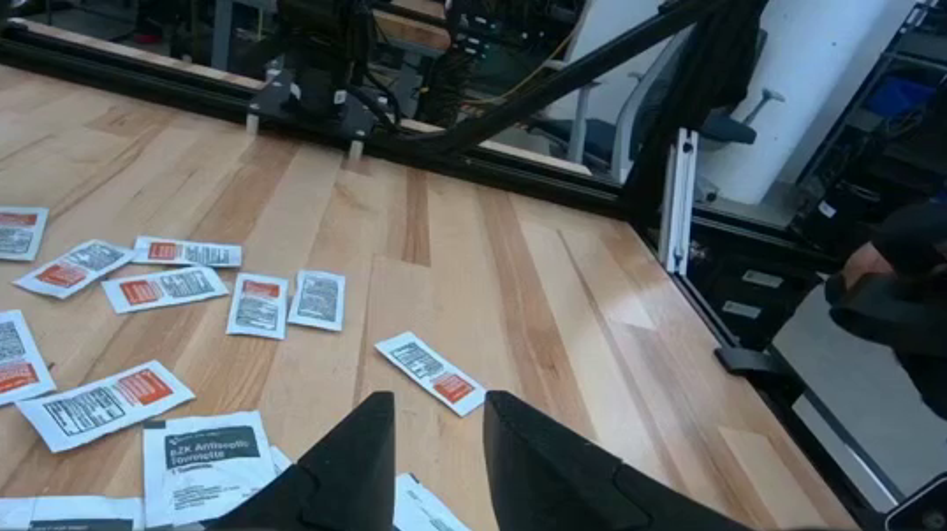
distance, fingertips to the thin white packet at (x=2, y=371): 222 mm
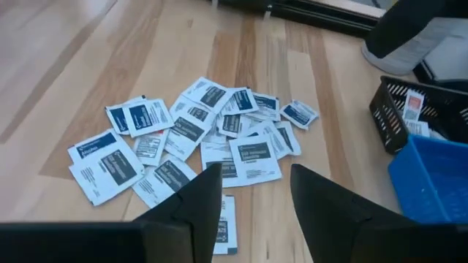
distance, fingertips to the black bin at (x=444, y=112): 430 mm
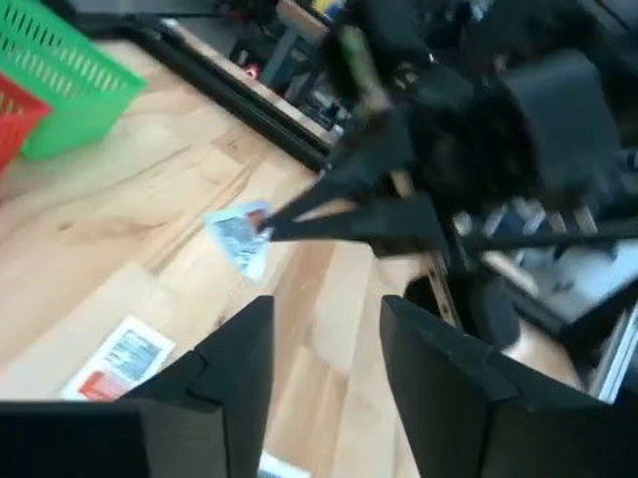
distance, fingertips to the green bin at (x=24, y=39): 393 mm
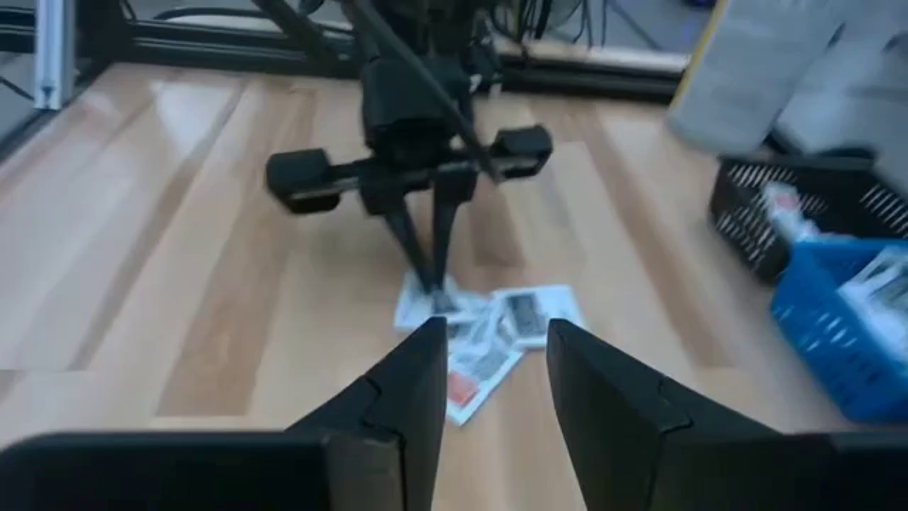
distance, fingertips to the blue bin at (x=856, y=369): 276 mm
